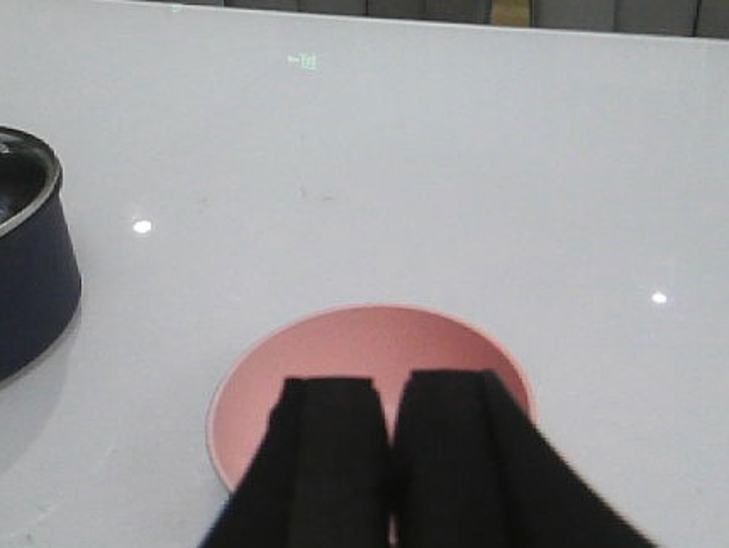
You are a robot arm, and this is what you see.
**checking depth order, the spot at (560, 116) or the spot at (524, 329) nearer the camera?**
spot at (524, 329)

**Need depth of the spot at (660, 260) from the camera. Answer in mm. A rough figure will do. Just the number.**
525

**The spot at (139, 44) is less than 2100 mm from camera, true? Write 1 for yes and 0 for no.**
1

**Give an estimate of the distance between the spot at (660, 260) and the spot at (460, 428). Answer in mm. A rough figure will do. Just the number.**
457

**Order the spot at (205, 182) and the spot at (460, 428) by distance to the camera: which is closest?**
spot at (460, 428)

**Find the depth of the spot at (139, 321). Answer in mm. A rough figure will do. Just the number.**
499

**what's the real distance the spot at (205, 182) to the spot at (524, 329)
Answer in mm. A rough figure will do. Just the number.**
283

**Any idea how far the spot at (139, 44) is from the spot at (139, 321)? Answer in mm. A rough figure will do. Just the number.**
489

